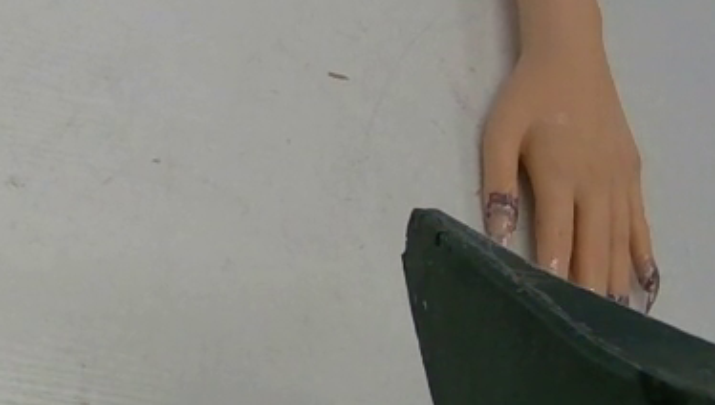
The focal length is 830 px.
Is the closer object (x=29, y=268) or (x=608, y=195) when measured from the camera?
(x=29, y=268)

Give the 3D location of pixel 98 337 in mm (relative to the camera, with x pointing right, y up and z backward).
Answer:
(-116, -61, -361)

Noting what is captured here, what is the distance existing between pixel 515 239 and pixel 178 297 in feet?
0.63

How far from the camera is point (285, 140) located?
444 mm

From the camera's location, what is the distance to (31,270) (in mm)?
359

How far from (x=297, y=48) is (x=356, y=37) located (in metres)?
0.04

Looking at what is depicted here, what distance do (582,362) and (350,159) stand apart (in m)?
0.37

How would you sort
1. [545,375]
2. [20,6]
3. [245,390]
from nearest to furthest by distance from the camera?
[545,375] < [245,390] < [20,6]

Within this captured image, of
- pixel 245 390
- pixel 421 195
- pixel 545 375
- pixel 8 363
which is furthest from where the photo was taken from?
pixel 421 195

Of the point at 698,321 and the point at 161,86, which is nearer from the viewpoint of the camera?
the point at 161,86

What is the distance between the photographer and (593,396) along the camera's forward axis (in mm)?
87

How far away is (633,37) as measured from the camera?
0.59 meters

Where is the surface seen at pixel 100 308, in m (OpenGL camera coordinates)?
(-0.116, -0.049, -0.366)

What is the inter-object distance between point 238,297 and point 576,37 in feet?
0.82

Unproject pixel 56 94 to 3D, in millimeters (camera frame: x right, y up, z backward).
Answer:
(-152, 54, -398)

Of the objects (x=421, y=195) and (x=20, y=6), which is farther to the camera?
(x=421, y=195)

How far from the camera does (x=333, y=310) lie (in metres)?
0.41

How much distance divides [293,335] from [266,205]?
0.220 ft

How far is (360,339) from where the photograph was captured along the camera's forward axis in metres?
0.41

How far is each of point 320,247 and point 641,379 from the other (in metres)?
0.35

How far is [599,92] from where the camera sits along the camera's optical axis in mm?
493

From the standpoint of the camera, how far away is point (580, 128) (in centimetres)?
47.8

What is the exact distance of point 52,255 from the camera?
0.37 meters
